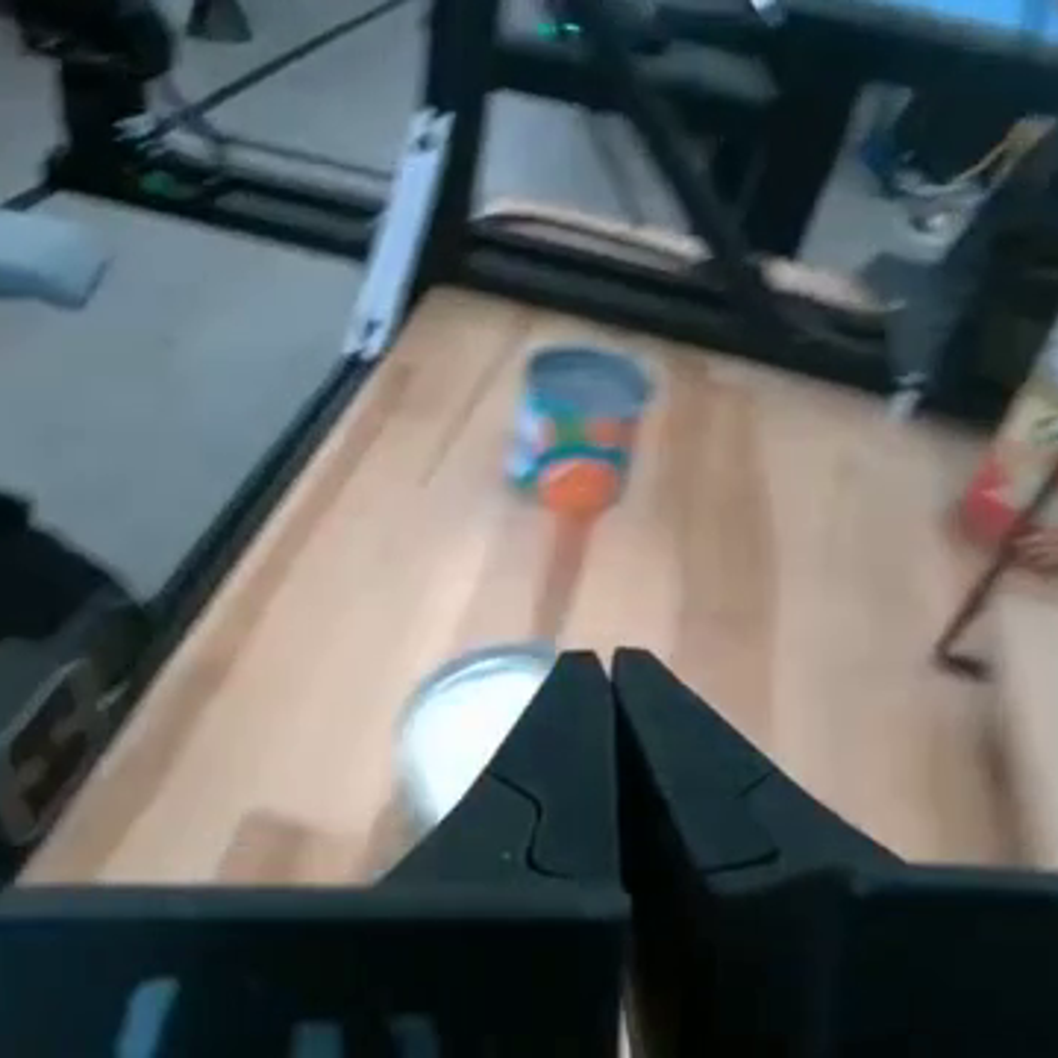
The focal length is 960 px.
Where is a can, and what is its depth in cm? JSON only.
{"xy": [586, 395], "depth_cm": 44.8}
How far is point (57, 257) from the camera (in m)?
0.697
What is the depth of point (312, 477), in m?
0.464
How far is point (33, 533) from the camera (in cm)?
64.5
